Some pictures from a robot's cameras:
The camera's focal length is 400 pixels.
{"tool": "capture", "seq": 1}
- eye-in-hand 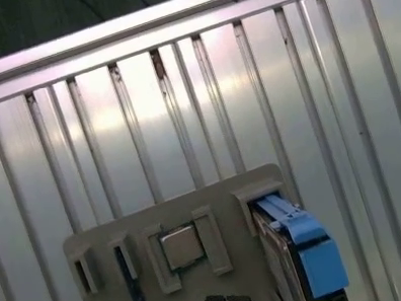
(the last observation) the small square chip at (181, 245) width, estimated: 3 centimetres.
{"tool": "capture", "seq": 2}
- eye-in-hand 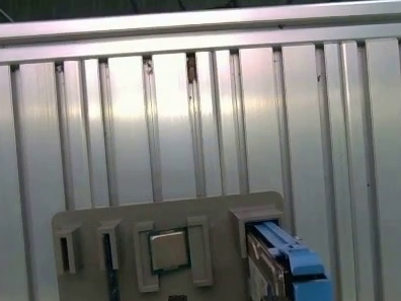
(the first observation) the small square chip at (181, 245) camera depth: 35 centimetres.
